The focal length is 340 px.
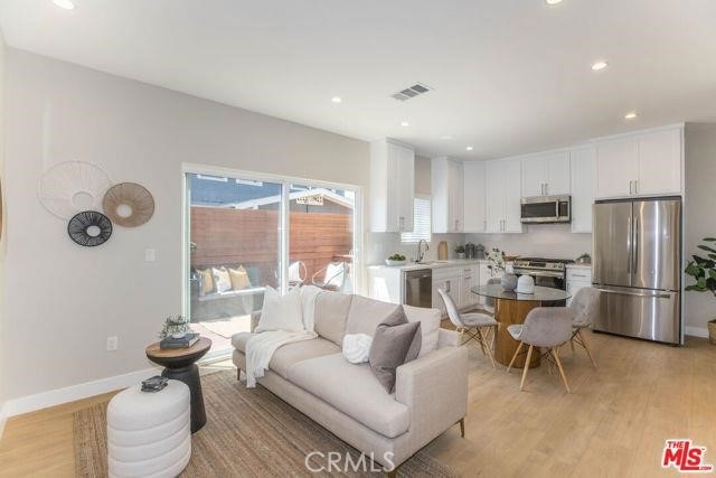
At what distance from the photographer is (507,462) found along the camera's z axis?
7.16 feet

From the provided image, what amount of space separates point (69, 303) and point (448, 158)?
5.80 meters

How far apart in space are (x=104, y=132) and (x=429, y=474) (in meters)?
3.84

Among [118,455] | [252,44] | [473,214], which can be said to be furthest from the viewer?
[473,214]

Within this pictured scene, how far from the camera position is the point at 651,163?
15.3 ft

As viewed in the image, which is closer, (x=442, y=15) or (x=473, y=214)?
(x=442, y=15)

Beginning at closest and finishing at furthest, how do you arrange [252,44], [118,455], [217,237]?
[118,455] → [252,44] → [217,237]

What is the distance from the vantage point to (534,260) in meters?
5.84

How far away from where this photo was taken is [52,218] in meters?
2.94

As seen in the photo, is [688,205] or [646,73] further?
[688,205]

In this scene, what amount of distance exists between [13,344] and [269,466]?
2397mm

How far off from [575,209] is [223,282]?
18.1 feet

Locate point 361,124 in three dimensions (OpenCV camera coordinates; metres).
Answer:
(0.05, -1.53, 4.58)

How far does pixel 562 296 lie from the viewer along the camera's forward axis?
3666mm

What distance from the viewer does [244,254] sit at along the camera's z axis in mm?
4215

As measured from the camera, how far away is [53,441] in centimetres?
243

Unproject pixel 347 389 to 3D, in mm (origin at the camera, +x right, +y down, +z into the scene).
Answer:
(-68, 961, 2191)

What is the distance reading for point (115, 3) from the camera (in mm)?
2219

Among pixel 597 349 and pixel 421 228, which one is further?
pixel 421 228

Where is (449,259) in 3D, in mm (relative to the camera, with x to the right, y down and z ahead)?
(1807, 399, 6773)

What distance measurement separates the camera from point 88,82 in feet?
10.2

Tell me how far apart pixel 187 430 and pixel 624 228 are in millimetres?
5595

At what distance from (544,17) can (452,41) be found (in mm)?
612
